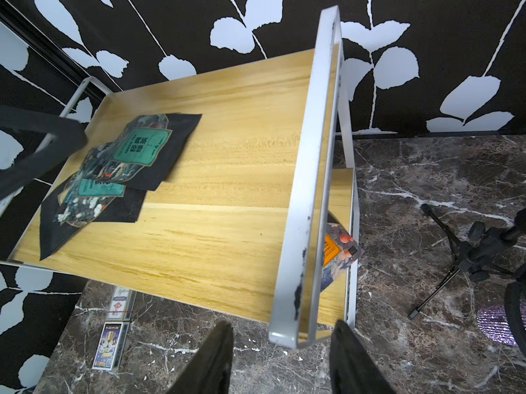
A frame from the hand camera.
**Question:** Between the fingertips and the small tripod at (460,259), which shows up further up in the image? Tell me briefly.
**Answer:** The small tripod at (460,259) is further up in the image.

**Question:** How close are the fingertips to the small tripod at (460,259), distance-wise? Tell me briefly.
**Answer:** approx 34.3 cm

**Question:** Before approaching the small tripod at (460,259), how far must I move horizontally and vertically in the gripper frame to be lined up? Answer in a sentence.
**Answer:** The gripper should go 25.9 cm right and 12.2 cm down.

